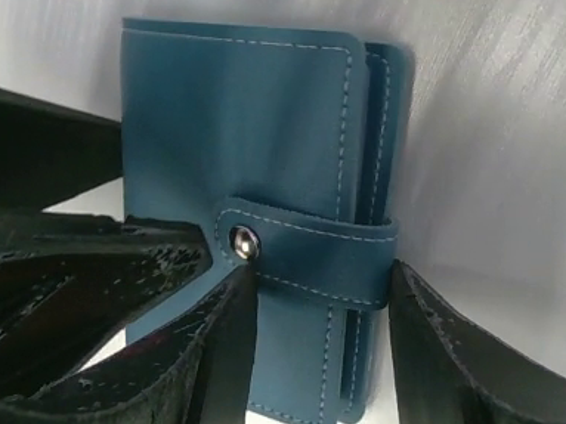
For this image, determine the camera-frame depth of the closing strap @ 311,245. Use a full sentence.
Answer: The camera is separated from the closing strap @ 311,245 by 140 mm.
